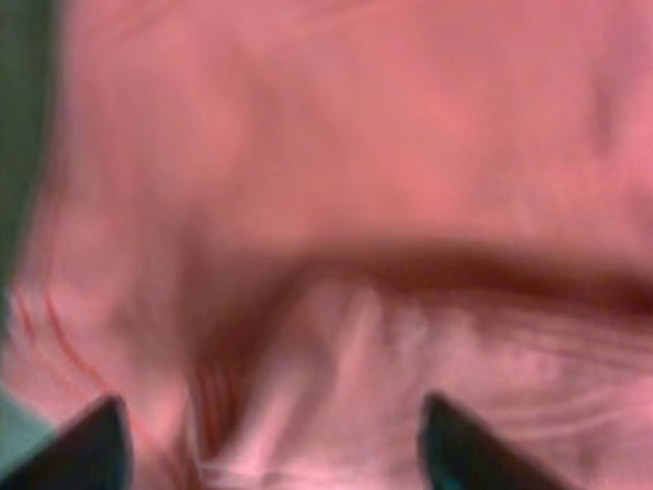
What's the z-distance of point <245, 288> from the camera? approximately 13.5 centimetres
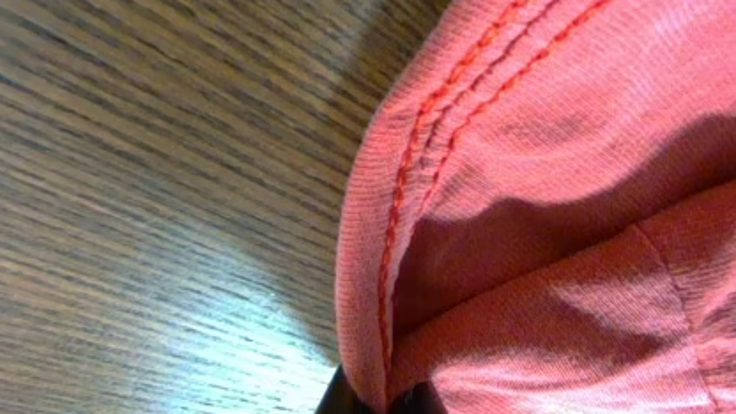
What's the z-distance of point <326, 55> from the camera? approximately 6.4 centimetres
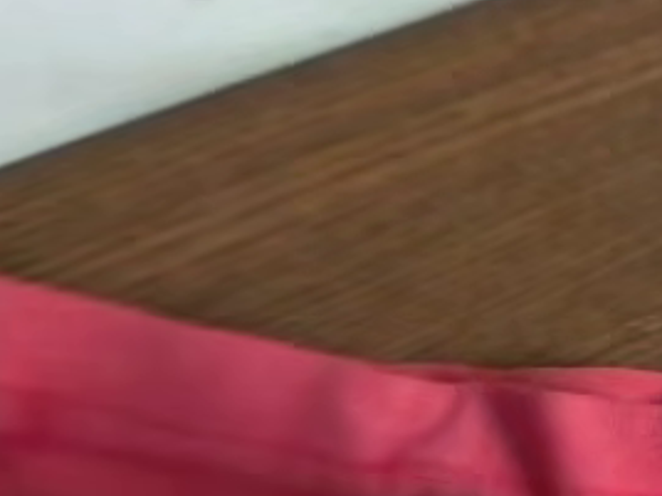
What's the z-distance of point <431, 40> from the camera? approximately 13.6 centimetres
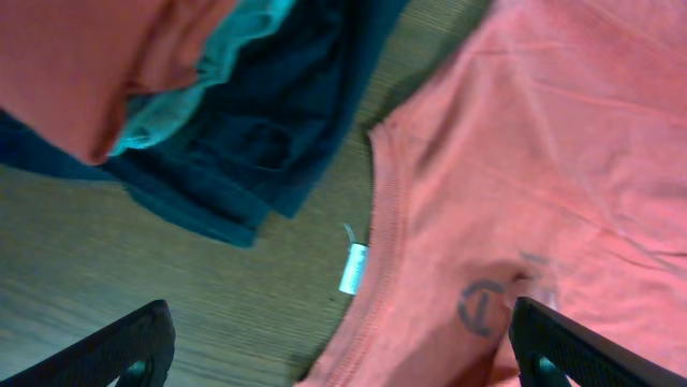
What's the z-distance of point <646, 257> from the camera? approximately 24.8 centimetres
